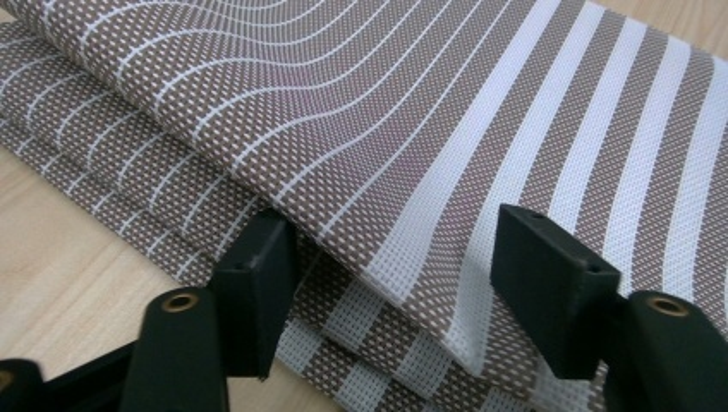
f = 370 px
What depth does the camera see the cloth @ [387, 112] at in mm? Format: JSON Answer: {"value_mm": 146}
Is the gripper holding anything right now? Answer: The gripper doesn't appear to be holding anything, as its fingers are apart near the folded edge of the woven cloth.
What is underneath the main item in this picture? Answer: It is lying on a light wood-look surface.
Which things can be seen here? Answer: A folded brown and white striped woven cloth, a light wood-look surface and two black gripper fingers are in view.
